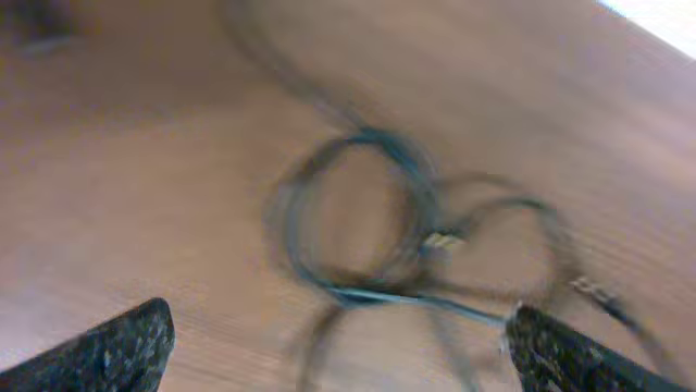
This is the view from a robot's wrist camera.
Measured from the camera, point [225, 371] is 20.4 cm away.
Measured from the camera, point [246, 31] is 24.8 cm away.
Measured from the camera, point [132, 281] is 20.1 cm away.
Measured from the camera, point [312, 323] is 22.0 cm away.
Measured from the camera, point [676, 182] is 32.0 cm away.
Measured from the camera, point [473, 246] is 25.8 cm away.
